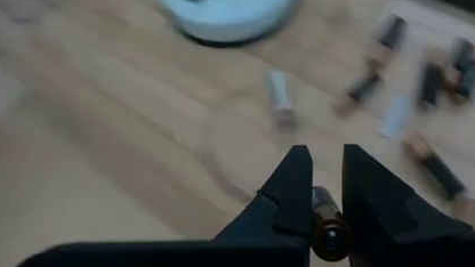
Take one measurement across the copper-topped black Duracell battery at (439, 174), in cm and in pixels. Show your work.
Real span ≈ 4.8 cm
Edge pixels: (408, 136), (458, 196)
Span in pixels = √((458 − 408)² + (196 − 136)²) = 78 px
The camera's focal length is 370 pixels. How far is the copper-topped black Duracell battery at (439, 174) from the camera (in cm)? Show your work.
Depth = focal length × real span ÷ span in pixels = 370 × 4.8 ÷ 78 = 22.8 cm
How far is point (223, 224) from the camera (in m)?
0.247
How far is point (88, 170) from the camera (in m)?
0.275
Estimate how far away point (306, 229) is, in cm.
6.1
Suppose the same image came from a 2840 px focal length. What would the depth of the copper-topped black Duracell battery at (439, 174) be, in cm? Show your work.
Depth = focal length × real span ÷ span in pixels = 2840 × 4.8 ÷ 78 = 174.8 cm
